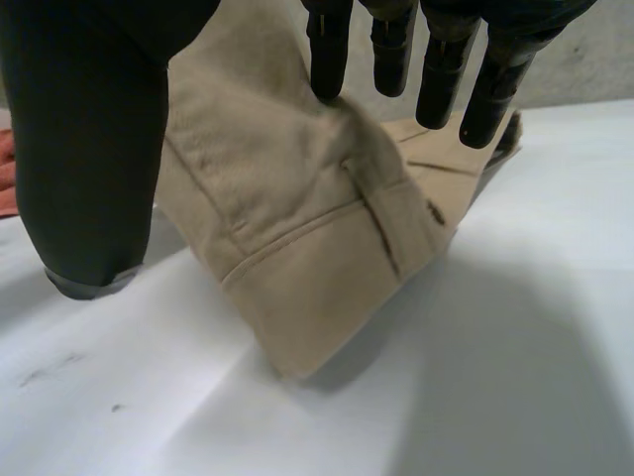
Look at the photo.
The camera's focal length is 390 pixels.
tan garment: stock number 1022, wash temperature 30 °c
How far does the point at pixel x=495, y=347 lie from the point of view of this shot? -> About 14.6 cm
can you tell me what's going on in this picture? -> a black robotic hand is over a tan garment on a white surface, with a bit of reddish cloth at the left edge and a grey wall behind.
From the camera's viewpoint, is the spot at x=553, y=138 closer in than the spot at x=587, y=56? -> Yes
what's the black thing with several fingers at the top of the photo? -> it's a robotic hand.
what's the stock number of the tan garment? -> the tan garment's stock number is 1022.
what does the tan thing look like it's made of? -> it looks like woven fabric, maybe cotton.
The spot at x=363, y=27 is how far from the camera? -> About 68.8 cm
